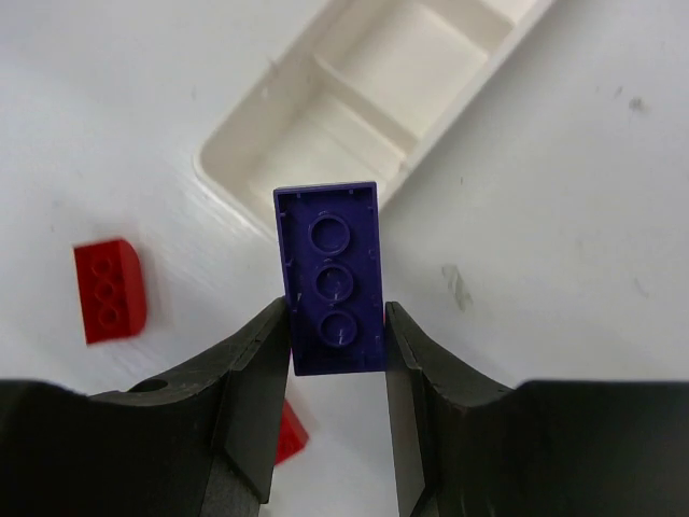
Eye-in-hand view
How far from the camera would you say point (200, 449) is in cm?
6.2
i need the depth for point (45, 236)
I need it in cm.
28.6
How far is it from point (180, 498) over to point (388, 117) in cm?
22.6
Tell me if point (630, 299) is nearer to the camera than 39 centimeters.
Yes
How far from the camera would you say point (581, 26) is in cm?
27.8
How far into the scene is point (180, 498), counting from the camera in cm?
6.1
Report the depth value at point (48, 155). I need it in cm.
29.0
